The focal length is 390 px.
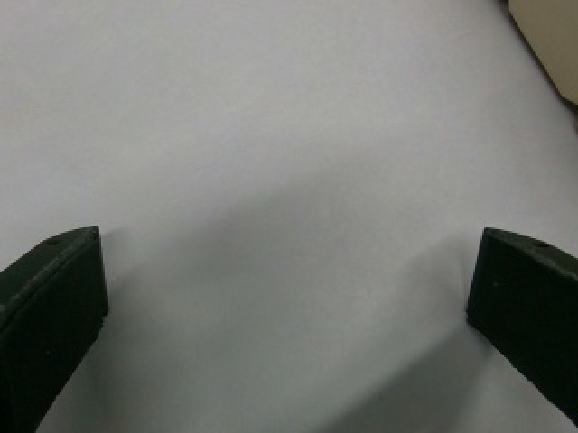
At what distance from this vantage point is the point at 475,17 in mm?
160

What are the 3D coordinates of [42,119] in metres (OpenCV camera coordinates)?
(-0.078, -0.031, 0.117)

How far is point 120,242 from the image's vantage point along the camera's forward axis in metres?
0.097

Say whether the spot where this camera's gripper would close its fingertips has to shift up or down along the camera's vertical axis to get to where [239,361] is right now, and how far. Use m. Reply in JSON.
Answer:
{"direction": "down", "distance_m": 0.032}

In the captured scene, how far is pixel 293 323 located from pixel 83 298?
50mm

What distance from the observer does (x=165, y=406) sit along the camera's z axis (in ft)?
0.276

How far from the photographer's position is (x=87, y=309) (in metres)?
0.080

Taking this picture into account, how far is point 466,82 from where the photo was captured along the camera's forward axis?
0.460ft

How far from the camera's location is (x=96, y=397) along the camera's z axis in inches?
3.27

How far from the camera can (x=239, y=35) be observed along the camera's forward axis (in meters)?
0.151

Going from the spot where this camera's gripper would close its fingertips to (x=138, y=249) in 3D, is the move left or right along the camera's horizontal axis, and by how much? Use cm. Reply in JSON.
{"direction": "left", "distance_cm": 3.7}

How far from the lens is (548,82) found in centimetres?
14.4

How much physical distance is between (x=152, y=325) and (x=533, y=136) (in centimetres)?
12.6

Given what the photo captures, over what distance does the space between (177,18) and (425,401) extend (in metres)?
0.154

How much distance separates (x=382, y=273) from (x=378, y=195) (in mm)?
23

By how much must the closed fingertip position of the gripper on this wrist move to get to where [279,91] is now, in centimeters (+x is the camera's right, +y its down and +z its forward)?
(-0.3, -5.0, 1.8)

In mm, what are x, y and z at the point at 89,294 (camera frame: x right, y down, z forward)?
(-43, 17, 81)

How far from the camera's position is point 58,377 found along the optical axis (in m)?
0.068

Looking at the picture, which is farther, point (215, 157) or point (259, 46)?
point (259, 46)

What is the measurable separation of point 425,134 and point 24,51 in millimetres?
148

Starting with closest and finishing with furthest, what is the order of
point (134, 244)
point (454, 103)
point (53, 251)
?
point (53, 251) → point (134, 244) → point (454, 103)

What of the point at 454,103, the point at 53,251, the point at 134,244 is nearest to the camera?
the point at 53,251

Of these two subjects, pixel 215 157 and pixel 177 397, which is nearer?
pixel 177 397

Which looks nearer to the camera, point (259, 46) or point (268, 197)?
point (268, 197)

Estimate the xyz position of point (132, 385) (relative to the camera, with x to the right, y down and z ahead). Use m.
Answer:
(-0.035, 0.038, 0.085)

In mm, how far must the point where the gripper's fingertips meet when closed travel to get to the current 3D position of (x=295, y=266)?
16
